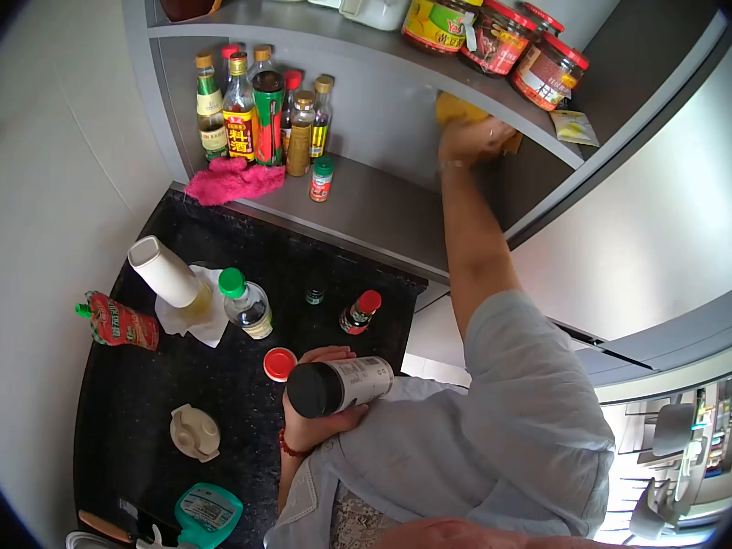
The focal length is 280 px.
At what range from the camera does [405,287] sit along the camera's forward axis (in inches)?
22.04

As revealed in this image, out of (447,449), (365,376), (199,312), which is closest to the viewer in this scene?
(447,449)

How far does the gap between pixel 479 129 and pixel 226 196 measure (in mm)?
487

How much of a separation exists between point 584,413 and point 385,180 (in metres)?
0.583

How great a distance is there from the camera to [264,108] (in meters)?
0.372

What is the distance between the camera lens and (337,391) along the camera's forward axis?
0.810ft

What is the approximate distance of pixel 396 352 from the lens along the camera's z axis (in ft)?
1.831

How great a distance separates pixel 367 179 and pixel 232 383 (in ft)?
1.666

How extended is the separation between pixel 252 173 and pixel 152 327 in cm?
36.6

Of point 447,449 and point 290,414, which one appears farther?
point 290,414

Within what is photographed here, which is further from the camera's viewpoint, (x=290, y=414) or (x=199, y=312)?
(x=199, y=312)

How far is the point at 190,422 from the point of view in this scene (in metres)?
0.342

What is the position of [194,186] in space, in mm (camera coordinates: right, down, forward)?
(-361, -181, 494)

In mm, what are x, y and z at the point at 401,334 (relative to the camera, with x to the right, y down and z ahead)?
(73, 124, 567)

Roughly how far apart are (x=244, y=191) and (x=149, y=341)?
0.348 metres

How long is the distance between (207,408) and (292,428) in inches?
10.47

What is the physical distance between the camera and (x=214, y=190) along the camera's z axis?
0.495 m

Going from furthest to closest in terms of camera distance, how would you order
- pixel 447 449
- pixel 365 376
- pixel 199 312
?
pixel 199 312, pixel 365 376, pixel 447 449

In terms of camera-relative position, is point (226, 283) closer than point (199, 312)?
Yes

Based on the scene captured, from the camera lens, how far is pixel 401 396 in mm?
409

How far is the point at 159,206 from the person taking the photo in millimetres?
482

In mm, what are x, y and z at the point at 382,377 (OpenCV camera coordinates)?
(19, 119, 311)

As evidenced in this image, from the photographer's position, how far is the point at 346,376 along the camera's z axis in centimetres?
26.5
